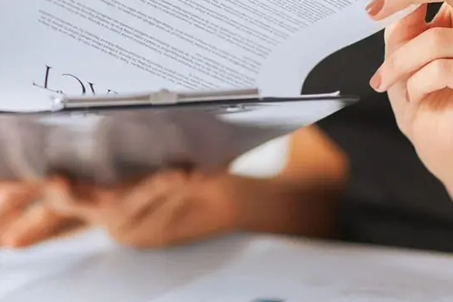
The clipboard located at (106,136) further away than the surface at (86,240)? Nope.
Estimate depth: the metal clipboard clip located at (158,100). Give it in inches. Around 25.2 inches.
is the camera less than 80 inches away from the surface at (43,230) Yep.
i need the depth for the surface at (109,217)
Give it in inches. Around 32.5 inches.
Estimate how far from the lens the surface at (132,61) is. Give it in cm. Around 67.6 centimetres.
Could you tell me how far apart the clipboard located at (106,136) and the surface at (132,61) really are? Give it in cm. Around 7.3 centimetres.
